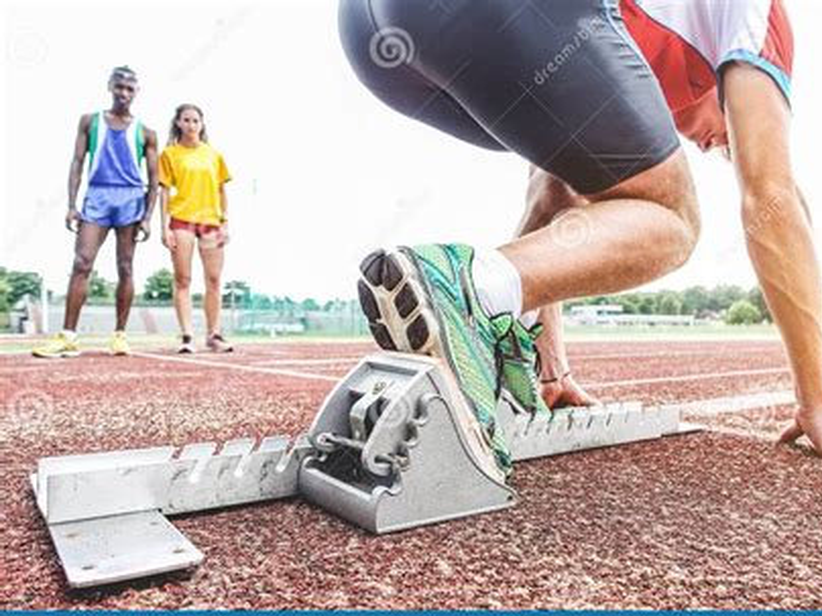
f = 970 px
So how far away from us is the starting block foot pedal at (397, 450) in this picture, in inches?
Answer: Approximately 38.9 in.
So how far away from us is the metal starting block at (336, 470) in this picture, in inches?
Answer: Approximately 42.2 in.
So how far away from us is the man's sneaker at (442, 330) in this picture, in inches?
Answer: Approximately 40.6 in.
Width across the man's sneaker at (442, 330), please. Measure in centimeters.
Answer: Somewhere near 11.4 cm.
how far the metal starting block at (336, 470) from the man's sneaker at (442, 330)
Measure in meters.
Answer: approx 0.200 m
